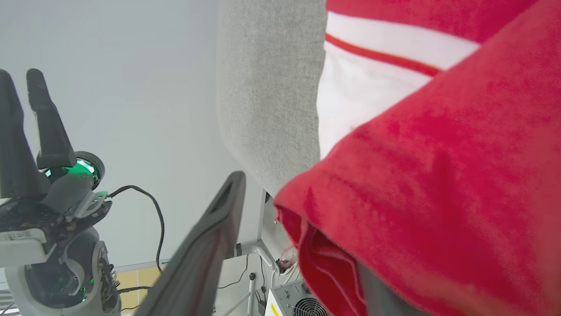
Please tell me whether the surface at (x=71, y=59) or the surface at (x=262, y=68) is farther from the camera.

the surface at (x=71, y=59)

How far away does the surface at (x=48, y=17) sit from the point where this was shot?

50.7 cm

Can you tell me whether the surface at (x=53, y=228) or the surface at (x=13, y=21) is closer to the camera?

the surface at (x=53, y=228)

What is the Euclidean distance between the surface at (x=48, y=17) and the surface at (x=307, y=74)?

63.1 cm

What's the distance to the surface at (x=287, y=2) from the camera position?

20.0 cm

